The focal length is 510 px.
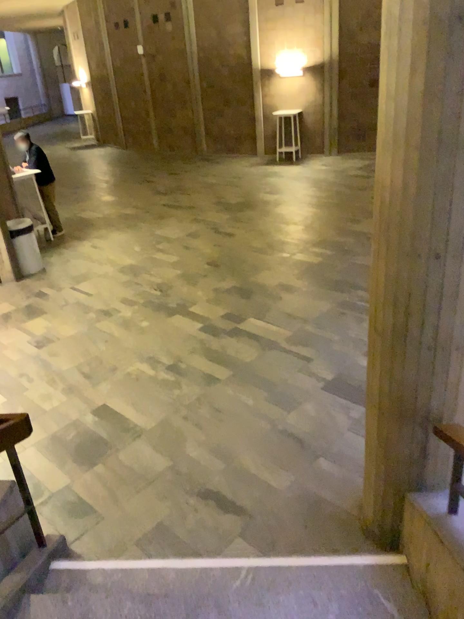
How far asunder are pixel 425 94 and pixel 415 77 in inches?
2.7

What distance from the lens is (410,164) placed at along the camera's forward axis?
6.54ft

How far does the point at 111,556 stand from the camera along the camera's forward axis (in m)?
3.00

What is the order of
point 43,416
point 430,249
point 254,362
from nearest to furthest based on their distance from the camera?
point 430,249 → point 43,416 → point 254,362

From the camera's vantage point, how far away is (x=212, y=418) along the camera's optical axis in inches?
164

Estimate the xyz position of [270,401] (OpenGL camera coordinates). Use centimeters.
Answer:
(33, -83, -430)

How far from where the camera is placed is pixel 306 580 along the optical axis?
8.67 feet

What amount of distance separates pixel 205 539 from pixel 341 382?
6.32ft

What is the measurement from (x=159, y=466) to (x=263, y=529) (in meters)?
0.95

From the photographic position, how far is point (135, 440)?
399 cm

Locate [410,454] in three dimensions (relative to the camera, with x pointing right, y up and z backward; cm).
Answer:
(89, -75, -256)

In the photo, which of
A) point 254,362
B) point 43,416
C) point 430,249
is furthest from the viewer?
point 254,362

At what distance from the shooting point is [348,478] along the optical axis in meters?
3.46

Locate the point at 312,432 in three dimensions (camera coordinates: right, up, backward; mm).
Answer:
(612, -984, -3895)

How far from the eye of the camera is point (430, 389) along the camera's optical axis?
2328mm

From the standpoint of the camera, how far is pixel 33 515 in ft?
9.96

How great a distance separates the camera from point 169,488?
3521mm

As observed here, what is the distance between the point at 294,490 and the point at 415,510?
40.9 inches

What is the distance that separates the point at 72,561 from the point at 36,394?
204cm

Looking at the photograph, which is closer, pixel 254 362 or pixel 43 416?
pixel 43 416

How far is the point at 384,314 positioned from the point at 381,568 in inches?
54.8
